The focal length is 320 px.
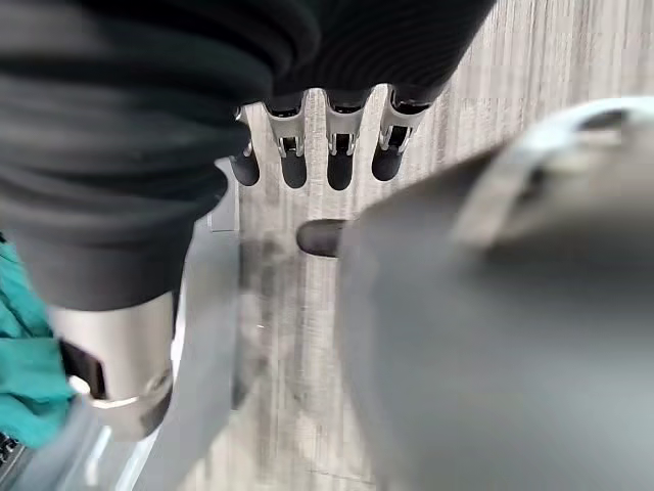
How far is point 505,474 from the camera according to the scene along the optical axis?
84 millimetres

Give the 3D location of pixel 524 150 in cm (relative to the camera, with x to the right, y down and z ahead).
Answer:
(7.1, -3.6, 10.7)

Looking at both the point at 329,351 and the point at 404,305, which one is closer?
the point at 404,305

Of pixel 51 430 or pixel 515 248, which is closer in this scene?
pixel 515 248

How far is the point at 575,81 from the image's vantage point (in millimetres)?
447

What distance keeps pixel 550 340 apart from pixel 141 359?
10.0 centimetres

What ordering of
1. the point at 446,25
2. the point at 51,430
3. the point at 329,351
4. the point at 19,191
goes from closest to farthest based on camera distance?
the point at 19,191, the point at 446,25, the point at 51,430, the point at 329,351

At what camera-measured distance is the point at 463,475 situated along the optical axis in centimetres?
9.1

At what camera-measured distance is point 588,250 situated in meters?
0.064

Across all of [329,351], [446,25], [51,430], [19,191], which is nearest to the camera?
[19,191]

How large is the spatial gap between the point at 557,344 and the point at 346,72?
89mm

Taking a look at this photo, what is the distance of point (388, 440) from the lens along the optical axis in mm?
80

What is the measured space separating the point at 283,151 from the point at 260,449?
2.003 ft

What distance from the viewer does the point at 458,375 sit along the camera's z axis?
0.310ft

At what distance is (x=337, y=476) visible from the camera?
0.578 m

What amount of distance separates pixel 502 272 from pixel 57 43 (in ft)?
0.276

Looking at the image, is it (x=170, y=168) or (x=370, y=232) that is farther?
(x=370, y=232)

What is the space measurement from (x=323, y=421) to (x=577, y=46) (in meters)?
0.693

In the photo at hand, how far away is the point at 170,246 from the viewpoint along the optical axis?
62 millimetres

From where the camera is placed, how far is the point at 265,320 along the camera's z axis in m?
0.569

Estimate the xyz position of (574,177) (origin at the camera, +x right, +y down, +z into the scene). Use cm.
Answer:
(6.3, -2.0, 7.7)

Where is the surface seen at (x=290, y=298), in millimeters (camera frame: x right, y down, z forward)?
(-36, 65, 555)

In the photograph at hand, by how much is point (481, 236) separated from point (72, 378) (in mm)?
96
